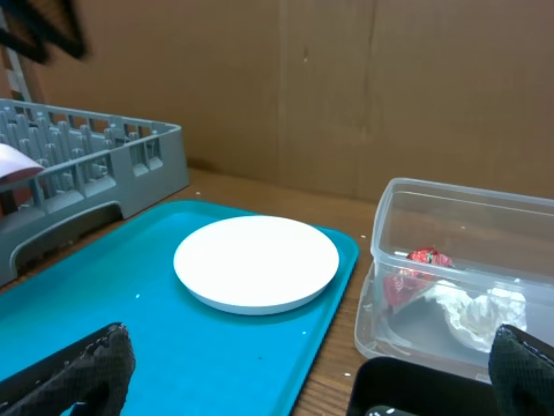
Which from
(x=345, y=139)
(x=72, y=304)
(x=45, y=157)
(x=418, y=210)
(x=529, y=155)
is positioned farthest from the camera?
(x=45, y=157)

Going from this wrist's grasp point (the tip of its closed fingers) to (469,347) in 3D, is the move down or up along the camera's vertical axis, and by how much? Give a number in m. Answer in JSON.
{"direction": "down", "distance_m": 0.080}

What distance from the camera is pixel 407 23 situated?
501 mm

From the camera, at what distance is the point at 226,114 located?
26.88 inches

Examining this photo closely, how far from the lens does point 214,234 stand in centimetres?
48.6

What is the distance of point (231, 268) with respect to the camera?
0.435 m

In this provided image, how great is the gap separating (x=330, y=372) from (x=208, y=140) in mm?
519

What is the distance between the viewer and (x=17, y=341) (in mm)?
347

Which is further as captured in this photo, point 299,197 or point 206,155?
point 206,155

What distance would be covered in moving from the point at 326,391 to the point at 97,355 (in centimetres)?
25.3

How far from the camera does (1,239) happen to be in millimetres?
421

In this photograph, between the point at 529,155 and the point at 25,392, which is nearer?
the point at 25,392

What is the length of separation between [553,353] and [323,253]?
14.65 inches

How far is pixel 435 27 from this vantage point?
1.602 ft

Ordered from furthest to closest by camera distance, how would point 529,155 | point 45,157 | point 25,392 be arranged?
point 45,157, point 529,155, point 25,392

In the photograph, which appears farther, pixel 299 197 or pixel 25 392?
pixel 299 197

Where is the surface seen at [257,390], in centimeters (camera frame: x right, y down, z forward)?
(-1.4, 14.3, 29.6)

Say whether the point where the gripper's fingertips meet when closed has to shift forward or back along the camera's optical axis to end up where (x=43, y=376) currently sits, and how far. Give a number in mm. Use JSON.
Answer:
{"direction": "back", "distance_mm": 24}

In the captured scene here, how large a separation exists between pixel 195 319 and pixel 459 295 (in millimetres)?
240

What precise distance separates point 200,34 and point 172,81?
108 mm

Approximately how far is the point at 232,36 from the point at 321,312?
0.472m

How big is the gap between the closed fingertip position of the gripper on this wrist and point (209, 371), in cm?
24.8

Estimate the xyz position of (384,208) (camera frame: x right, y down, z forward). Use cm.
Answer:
(10.9, 0.1, 36.8)

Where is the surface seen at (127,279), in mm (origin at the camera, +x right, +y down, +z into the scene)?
(-163, 78, 425)

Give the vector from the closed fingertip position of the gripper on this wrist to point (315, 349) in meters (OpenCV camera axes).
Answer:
(0.026, 0.089, 0.230)

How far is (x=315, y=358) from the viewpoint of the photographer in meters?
0.326

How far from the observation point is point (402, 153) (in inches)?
22.61
